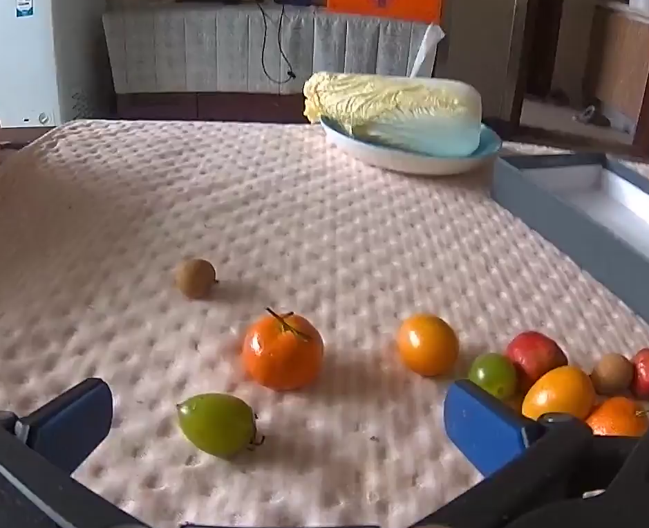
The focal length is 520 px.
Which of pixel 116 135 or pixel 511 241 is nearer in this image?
pixel 511 241

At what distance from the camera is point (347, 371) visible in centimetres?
27.1

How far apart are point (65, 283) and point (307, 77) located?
64.41 inches

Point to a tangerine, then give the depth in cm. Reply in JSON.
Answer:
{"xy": [283, 351], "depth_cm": 24.4}

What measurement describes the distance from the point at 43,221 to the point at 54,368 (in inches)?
7.01

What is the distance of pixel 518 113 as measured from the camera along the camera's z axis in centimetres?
228.4

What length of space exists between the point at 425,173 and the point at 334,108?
0.411ft

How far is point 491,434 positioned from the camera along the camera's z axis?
116 mm

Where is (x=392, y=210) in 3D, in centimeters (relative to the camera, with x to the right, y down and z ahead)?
(5.9, -4.6, 44.3)

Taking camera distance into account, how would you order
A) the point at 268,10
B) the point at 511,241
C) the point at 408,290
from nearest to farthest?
the point at 408,290
the point at 511,241
the point at 268,10

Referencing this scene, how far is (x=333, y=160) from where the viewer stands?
533mm

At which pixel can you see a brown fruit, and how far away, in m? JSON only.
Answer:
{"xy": [196, 278], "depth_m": 0.308}

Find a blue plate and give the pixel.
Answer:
[487,144]

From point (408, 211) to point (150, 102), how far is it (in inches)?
66.22

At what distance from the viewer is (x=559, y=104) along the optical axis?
127.69 inches

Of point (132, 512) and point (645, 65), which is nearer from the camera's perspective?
point (132, 512)

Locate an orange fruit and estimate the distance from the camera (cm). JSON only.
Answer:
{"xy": [428, 344], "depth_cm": 26.3}

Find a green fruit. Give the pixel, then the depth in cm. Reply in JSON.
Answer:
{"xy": [217, 425], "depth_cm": 20.7}

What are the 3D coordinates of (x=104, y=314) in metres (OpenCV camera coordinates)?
(-0.132, 0.031, 0.291)

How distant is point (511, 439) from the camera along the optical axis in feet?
0.348

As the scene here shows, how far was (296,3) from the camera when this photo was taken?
187.2cm

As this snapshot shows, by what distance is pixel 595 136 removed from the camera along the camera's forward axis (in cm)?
261.9
